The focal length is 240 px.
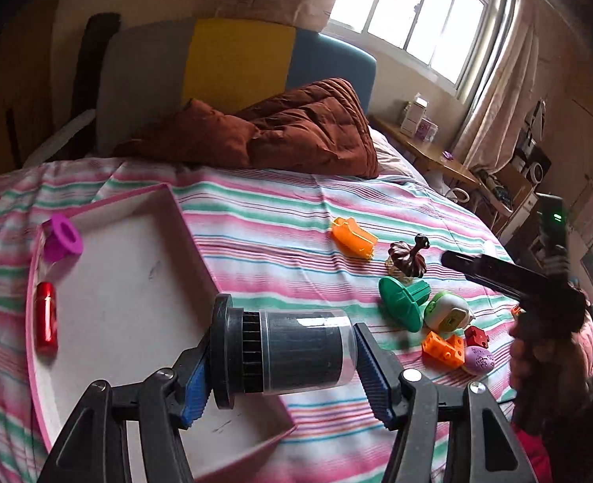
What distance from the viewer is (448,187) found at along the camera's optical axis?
1038 millimetres

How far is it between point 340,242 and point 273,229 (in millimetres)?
94

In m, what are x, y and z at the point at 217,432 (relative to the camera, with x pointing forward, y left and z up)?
(0.129, 0.057, -0.137)

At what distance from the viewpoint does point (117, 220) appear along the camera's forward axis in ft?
0.789

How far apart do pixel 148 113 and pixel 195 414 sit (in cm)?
98.8

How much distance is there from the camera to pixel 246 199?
0.338m

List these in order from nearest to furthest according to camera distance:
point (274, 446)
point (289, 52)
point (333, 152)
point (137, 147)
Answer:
1. point (274, 446)
2. point (137, 147)
3. point (333, 152)
4. point (289, 52)

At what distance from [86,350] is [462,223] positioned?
2.520ft

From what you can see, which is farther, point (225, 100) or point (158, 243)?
point (225, 100)

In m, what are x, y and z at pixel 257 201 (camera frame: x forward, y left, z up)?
(0.342, 0.055, 0.058)

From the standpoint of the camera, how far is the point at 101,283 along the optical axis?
181mm

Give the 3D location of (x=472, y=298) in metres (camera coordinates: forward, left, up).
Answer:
(0.337, -0.310, -0.092)

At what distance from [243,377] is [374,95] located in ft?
4.711

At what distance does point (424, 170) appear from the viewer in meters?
0.896

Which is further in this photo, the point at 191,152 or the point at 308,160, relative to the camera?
the point at 308,160

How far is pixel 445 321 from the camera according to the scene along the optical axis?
0.797 feet

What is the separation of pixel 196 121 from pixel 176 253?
0.218 m

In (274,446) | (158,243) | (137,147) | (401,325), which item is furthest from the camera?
(137,147)

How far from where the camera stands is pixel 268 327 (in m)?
0.095

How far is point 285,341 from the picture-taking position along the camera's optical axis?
93 millimetres

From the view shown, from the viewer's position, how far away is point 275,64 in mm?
720

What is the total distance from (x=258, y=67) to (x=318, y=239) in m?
0.763

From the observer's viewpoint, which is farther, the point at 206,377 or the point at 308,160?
the point at 308,160
